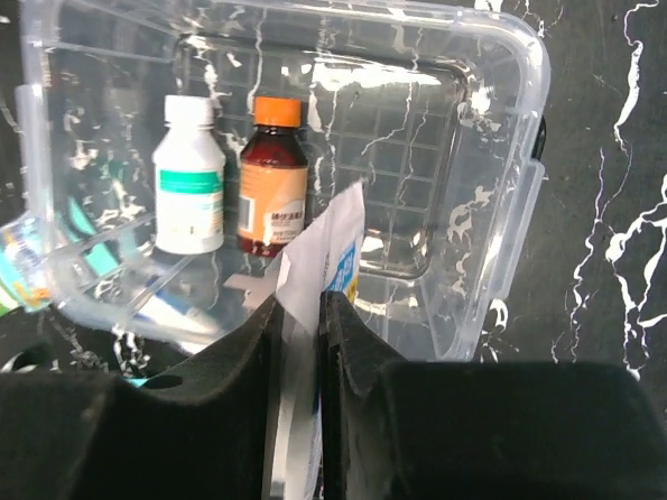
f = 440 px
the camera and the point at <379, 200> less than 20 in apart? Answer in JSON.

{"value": true}

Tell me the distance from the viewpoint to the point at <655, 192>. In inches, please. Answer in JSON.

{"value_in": 11.3}

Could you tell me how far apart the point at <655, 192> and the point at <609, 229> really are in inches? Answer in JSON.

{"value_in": 1.4}

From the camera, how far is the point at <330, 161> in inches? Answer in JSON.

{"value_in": 12.0}

